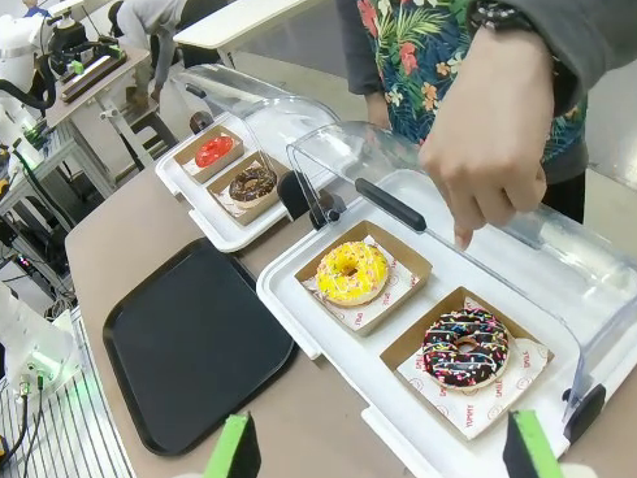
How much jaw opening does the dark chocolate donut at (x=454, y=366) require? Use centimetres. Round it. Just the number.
9
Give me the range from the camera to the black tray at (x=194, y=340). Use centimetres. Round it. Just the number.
66
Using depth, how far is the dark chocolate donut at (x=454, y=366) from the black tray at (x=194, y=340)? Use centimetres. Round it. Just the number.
39
